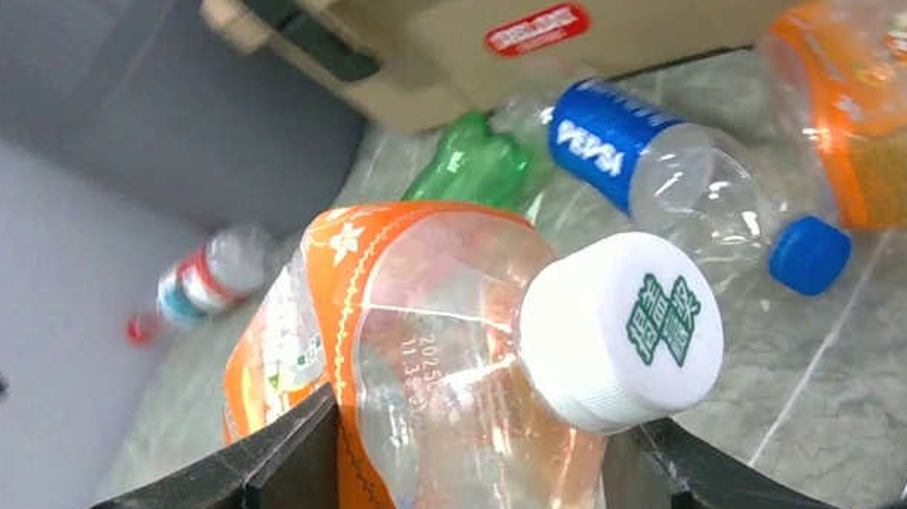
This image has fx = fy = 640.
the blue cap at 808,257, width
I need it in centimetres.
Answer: 3.0 cm
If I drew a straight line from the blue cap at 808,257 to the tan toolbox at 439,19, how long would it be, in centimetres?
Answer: 27.4 cm
